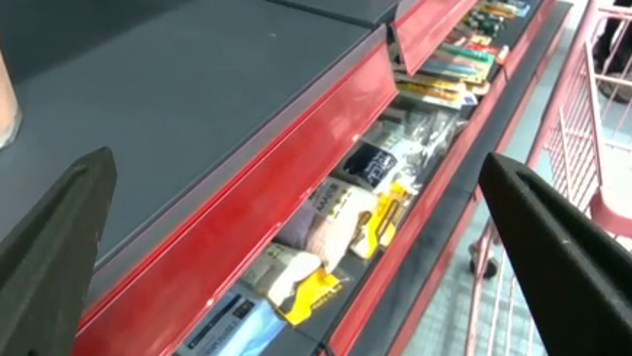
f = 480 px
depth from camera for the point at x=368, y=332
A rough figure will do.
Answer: About 100cm
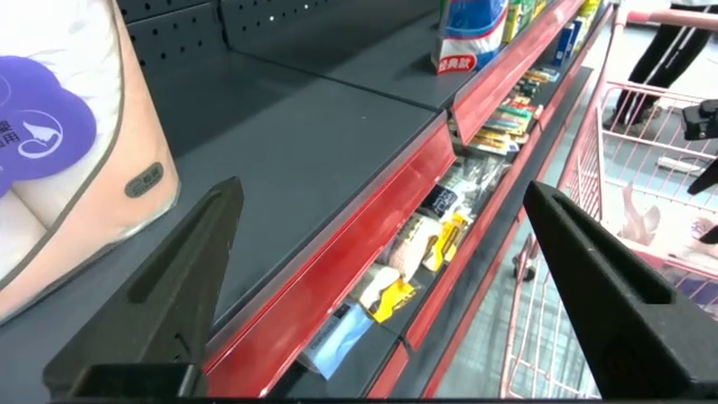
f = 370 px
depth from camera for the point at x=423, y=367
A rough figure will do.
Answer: About 92cm
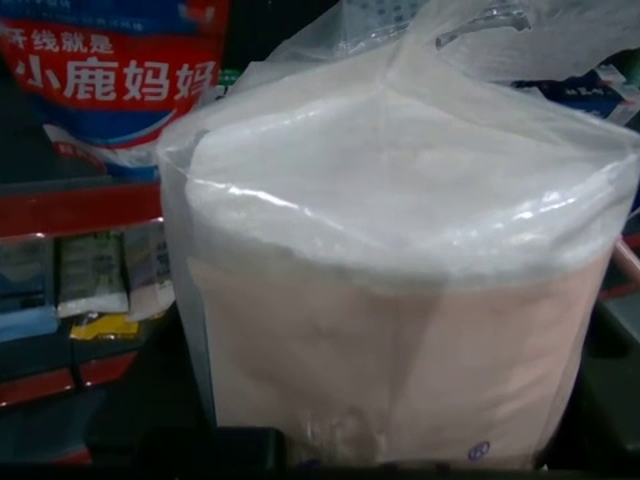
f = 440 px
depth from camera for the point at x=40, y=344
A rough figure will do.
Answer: About 68cm
